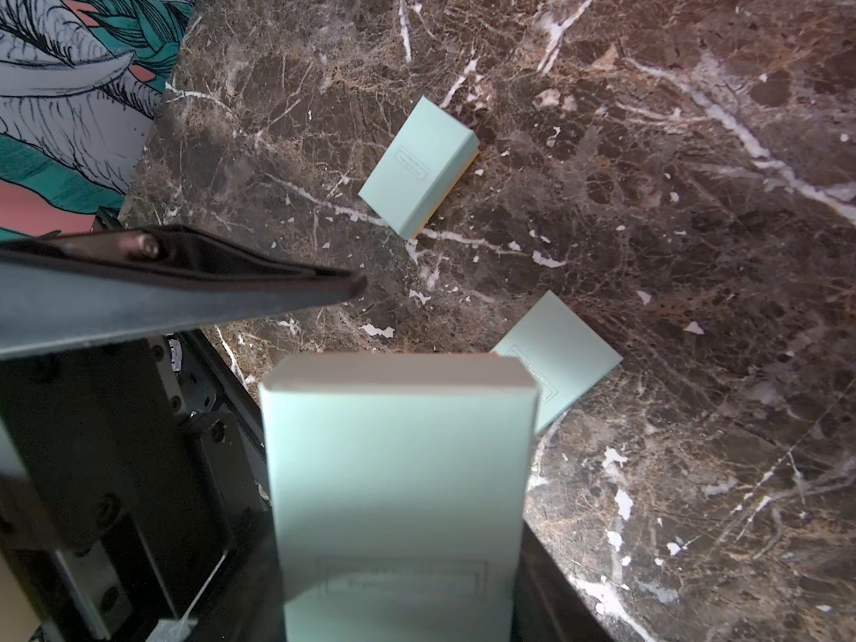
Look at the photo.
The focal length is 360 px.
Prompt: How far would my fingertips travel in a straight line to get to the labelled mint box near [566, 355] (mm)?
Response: 150 millimetres.

